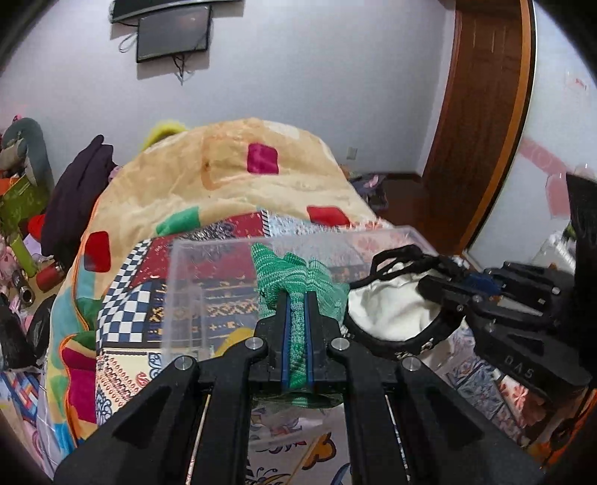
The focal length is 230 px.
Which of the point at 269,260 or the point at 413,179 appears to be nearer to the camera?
the point at 269,260

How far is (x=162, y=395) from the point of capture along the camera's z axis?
4.9cm

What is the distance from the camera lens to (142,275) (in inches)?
9.92

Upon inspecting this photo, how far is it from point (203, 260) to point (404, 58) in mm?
1966

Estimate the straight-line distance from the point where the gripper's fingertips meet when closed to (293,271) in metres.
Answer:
0.019

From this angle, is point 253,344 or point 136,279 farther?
point 136,279

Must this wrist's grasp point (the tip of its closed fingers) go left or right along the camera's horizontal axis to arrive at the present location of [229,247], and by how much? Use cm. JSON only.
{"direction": "left", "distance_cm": 6.0}

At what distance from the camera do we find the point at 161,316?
19.8 centimetres

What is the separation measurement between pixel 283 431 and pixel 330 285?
123 mm

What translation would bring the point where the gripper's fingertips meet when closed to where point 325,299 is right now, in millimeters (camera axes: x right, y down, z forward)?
(16, 0, 5)

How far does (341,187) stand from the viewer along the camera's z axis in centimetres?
62.8

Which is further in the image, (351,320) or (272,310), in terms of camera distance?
(351,320)

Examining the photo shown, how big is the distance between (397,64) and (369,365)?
194.0cm

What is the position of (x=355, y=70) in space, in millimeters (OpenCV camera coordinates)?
(377, -1148, 1201)

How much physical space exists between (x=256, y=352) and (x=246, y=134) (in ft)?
1.947

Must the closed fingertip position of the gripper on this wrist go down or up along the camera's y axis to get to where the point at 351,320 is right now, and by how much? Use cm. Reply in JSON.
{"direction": "down", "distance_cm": 2.1}

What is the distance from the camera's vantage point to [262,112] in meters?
1.219

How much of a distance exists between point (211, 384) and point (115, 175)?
679mm

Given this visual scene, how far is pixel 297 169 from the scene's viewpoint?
60.4 centimetres

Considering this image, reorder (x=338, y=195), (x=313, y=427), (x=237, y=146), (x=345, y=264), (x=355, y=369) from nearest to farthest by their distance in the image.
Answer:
(x=355, y=369)
(x=313, y=427)
(x=345, y=264)
(x=237, y=146)
(x=338, y=195)

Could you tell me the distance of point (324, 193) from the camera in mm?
571

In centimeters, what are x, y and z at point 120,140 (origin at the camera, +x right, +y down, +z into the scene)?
(-104.8, -59.0, 94.5)

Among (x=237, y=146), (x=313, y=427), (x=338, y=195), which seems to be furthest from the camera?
(x=338, y=195)

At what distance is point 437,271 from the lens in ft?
0.493

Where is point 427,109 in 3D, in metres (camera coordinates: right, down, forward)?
(1.168, -1.197, 1.588)

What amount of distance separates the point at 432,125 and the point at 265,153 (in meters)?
1.949

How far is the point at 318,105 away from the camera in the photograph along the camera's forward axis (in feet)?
4.306
